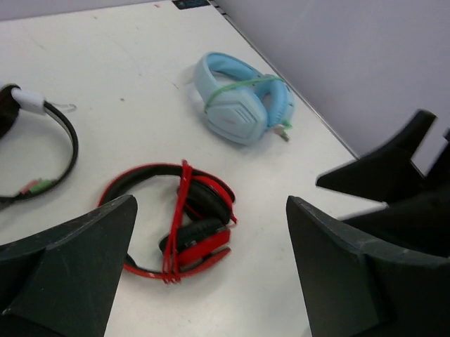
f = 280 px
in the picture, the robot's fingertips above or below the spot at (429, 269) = Above.
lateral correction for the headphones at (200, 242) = Left.
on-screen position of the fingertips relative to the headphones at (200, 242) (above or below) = Above.
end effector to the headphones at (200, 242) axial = 64 millimeters.
